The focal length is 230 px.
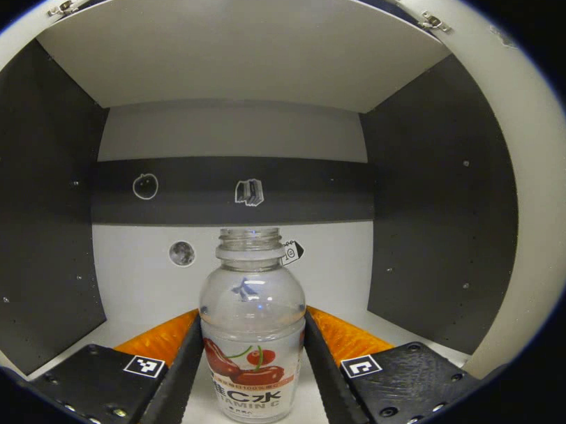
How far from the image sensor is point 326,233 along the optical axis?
0.339 metres

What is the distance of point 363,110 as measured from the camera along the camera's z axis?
0.343m

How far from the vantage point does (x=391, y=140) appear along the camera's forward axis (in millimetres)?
298

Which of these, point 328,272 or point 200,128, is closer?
point 200,128

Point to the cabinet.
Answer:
(18, 220)

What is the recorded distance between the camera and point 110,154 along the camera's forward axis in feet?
0.838

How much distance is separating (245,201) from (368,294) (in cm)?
28.9

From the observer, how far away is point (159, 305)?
27.1 centimetres

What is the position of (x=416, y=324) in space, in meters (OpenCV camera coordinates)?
(0.194, 0.176, 0.235)

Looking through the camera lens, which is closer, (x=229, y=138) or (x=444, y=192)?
(x=444, y=192)

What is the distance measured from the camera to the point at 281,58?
210mm

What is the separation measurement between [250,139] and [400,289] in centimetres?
33.8

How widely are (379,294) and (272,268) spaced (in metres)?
0.306

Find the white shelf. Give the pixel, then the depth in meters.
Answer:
(137, 304), 0.261 meters

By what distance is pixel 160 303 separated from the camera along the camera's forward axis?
271 mm

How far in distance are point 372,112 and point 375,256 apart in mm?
280

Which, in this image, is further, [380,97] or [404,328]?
[380,97]

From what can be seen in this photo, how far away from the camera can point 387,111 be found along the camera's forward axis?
29.5 cm

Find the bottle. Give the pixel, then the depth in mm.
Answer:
(252,325), 93 mm

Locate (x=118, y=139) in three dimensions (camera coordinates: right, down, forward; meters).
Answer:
(-0.250, -0.130, 0.258)
